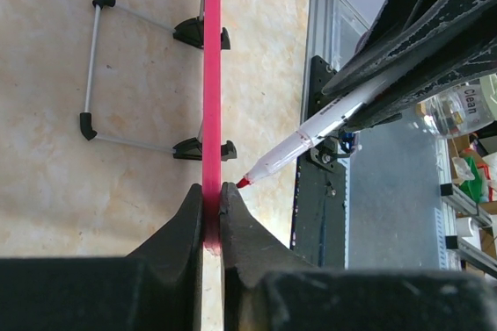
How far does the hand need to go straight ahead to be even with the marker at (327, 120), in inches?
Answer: Something like 0.8 inches.
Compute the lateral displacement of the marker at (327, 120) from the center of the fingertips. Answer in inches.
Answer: That's 1.7 inches to the right.
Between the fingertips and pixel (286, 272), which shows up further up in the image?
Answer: In the image, the fingertips appear further up.
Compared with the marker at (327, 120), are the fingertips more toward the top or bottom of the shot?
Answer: The fingertips are nearer the bottom of the shot than the marker at (327, 120).
